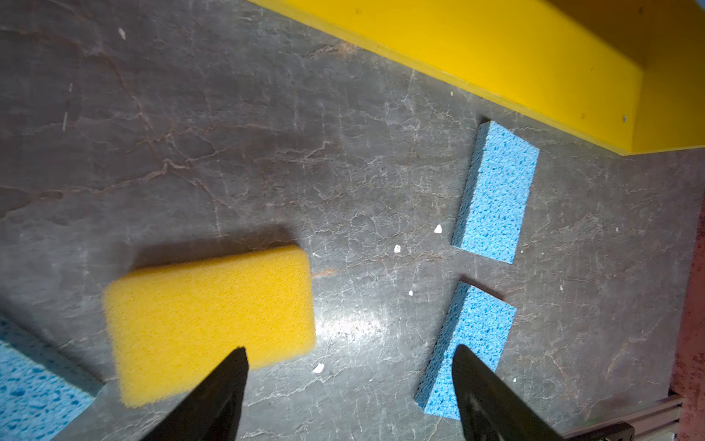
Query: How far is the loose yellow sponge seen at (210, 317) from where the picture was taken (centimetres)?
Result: 15.1cm
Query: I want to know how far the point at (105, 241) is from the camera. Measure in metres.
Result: 0.150m
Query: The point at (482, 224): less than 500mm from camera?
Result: yes
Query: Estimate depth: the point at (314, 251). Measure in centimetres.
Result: 19.9cm
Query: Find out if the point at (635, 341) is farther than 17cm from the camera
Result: yes
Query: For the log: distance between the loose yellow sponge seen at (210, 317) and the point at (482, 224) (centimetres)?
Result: 23.9cm
